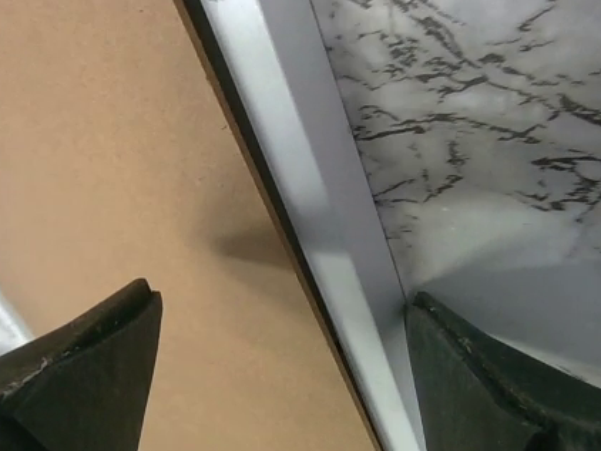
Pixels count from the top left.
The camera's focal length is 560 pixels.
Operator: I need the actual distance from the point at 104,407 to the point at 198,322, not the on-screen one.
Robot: That's roughly 96 millimeters.
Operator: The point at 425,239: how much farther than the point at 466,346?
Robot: The point at 425,239 sits 34 millimeters further back.
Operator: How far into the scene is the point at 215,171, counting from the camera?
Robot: The point at 215,171 sits about 148 millimeters away.
